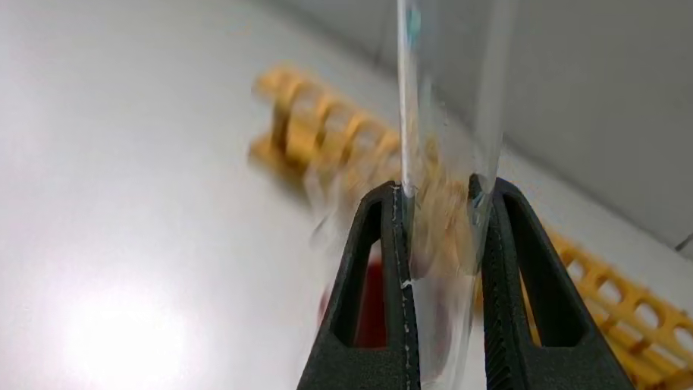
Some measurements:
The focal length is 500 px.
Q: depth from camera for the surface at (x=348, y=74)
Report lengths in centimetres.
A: Somewhere near 58.7cm.
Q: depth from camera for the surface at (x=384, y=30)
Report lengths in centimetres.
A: Somewhere near 57.4cm.
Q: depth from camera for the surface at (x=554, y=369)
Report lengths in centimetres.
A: Somewhere near 10.4cm.
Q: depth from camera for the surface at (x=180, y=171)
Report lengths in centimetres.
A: Somewhere near 43.4cm.
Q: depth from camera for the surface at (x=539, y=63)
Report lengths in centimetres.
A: Somewhere near 47.9cm.
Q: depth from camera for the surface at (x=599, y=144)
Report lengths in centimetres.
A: Somewhere near 48.2cm.
